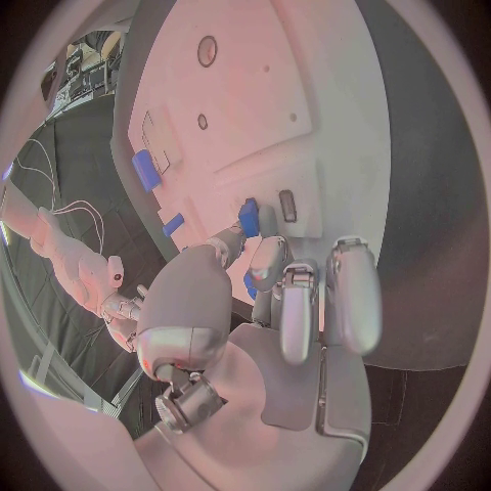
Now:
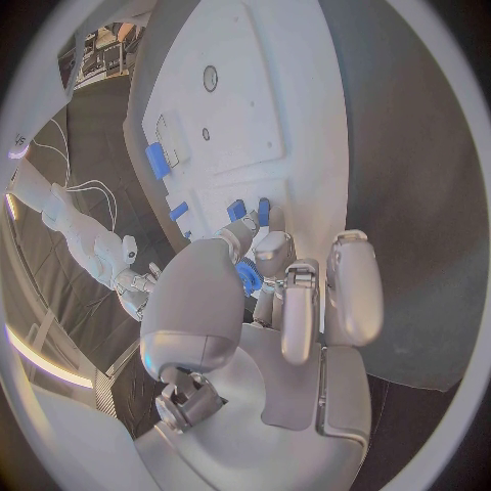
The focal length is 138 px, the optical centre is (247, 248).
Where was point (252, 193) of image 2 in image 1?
[268, 187]
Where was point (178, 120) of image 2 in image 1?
[167, 114]
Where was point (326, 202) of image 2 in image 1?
[366, 186]
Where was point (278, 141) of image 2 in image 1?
[306, 112]
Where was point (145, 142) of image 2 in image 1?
[131, 151]
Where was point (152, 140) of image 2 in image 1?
[139, 147]
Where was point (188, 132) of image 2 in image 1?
[180, 126]
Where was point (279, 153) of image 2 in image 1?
[308, 127]
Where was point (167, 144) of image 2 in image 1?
[155, 147]
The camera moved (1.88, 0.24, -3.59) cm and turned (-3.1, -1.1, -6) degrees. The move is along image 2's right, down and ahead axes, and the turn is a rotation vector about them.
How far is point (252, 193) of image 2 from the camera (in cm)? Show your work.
Match in image 1: (268, 187)
Lens distortion: too large to triangulate
Estimated depth ~ 14.3 cm
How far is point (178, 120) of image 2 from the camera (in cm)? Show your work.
Match in image 1: (167, 114)
Lens distortion: too large to triangulate
Estimated depth ~ 15.0 cm
